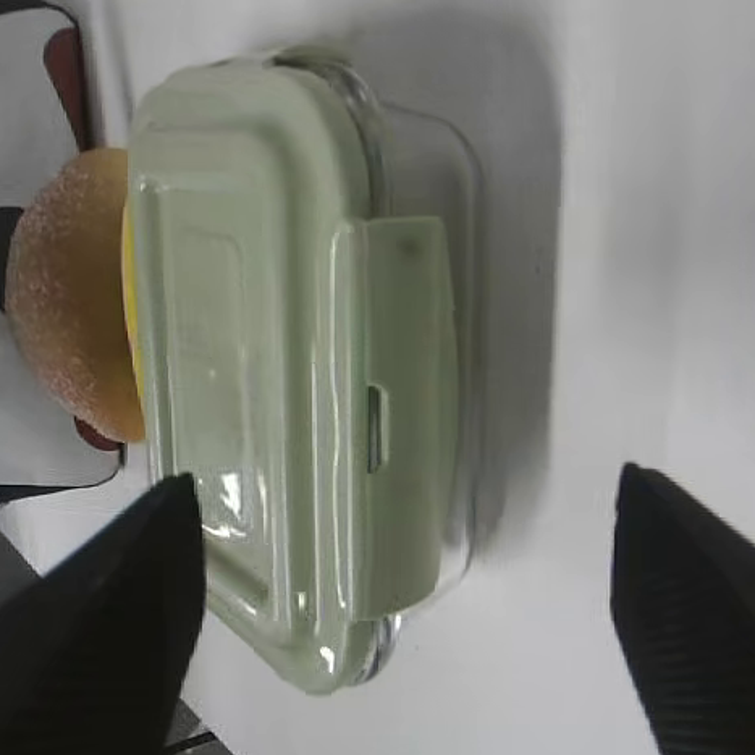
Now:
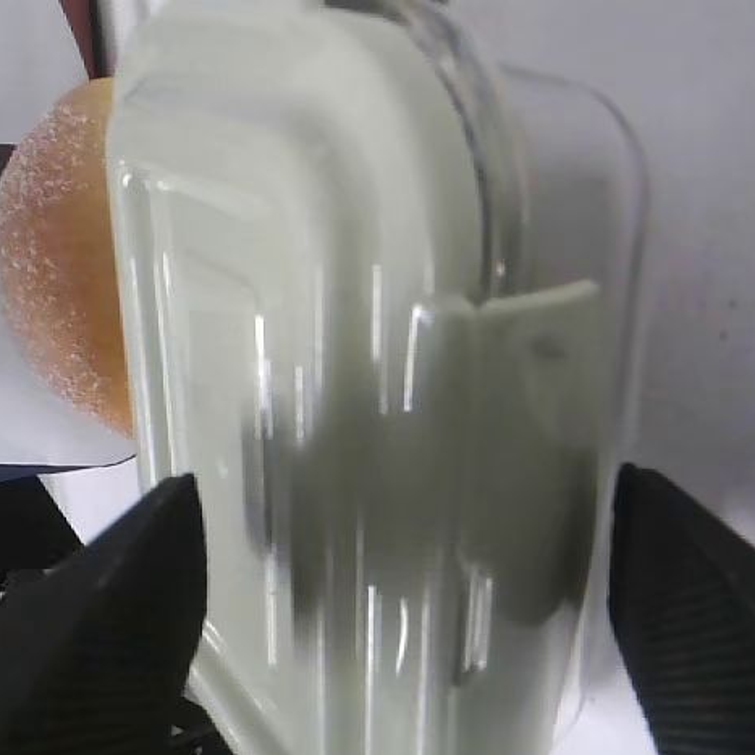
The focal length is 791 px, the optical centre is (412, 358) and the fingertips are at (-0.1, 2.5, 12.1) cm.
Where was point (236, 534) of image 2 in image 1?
[223, 429]
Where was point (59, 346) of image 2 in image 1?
[64, 352]
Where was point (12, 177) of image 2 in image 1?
[28, 220]
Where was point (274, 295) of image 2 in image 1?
[249, 240]
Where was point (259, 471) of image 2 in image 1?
[239, 367]
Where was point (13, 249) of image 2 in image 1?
[30, 275]
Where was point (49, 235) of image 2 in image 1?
[58, 262]
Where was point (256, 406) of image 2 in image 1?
[236, 322]
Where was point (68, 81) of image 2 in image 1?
[62, 160]
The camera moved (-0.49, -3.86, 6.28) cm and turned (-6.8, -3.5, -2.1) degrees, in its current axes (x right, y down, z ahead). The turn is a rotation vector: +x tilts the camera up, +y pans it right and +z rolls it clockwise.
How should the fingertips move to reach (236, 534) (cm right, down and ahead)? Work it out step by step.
Same point in image 1: (223, 429)
Lens distortion: small
Without the rotation = (223, 429) rotated by (6.8, 3.5, 2.1) degrees = (273, 329)
Disparity in y = 329 - 534 = -205 px
Pixels from centre = 329 - 358 = -29 px
Depth = (focal length · move down - pixels from centre · move ahead) / disparity = (791 · (-3.86) - (-29) · 6.28) / (-205) = (-3053.26 - (-182.12)) / (-205) = -2871.14 / (-205) = 14.0 cm
Right of the camera = (x - centre x) · depth / focal length = (236 - 412) · 14.0 / 791 = -3.1 cm
Down from the camera = (y - centre y) · depth / focal length = (534 - 358) · 14.0 / 791 = 3.1 cm
From the fingertips = (right, down, depth) - fingertips = (-3.1, 3.1, 14.0) - (-0.1, 2.5, 12.1) = (-3.0, 0.6, 1.9) cm
If I closed now, would that point be between the fingertips? no
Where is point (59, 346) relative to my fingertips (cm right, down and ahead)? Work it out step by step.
Same point in image 1: (64, 352)
Lens distortion: small
Without the rotation = (64, 352) rotated by (6.8, 3.5, 2.1) degrees = (120, 247)
Disparity in y = 247 - 346 = -99 px
Pixels from centre = 247 - 358 = -111 px
Depth = (focal length · move down - pixels from centre · move ahead) / disparity = (791 · (-3.86) - (-111) · 6.28) / (-99) = (-3053.26 - (-697.08)) / (-99) = -2356.18 / (-99) = 23.8 cm
Right of the camera = (x - centre x) · depth / focal length = (59 - 412) · 23.8 / 791 = -10.6 cm
Down from the camera = (y - centre y) · depth / focal length = (346 - 358) · 23.8 / 791 = -0.4 cm
From the fingertips = (right, down, depth) - fingertips = (-10.6, -0.4, 23.8) - (-0.1, 2.5, 12.1) = (-10.5, -2.9, 11.7) cm
If I closed now, would that point be between the fingertips? no
